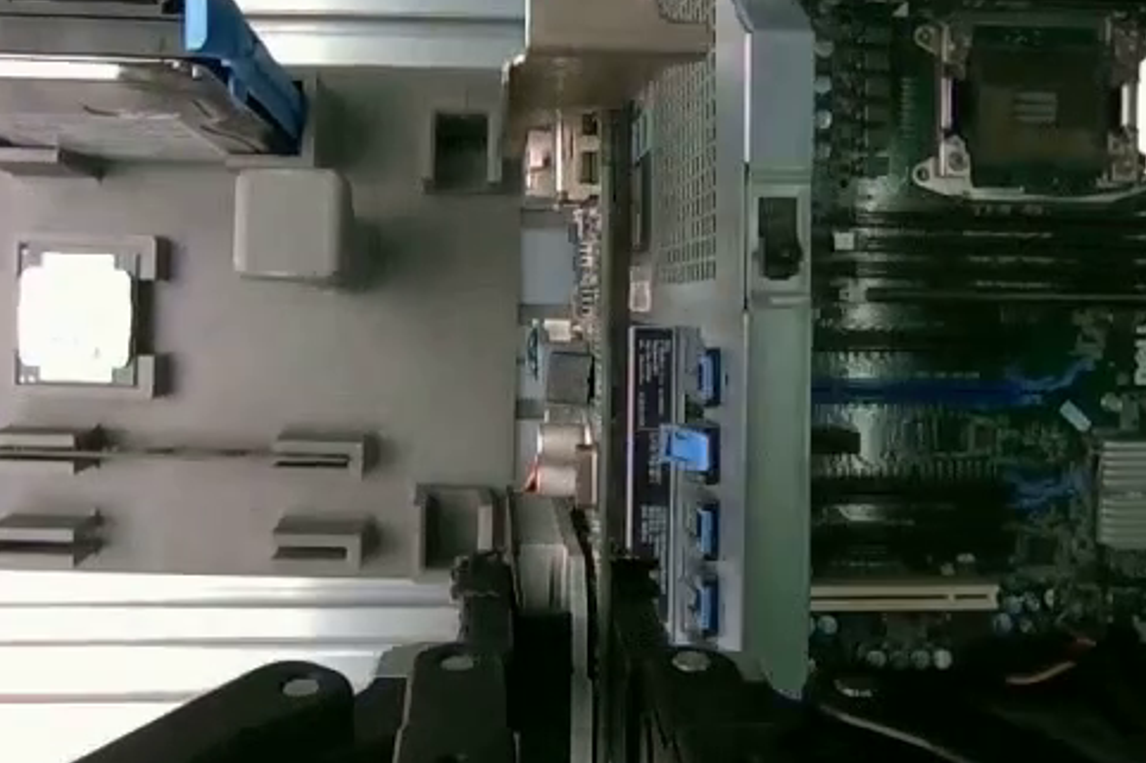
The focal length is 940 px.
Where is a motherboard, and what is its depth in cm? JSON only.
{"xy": [1042, 200], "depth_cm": 37.4}
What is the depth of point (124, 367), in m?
0.36
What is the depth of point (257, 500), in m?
0.38
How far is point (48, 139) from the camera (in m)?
0.32
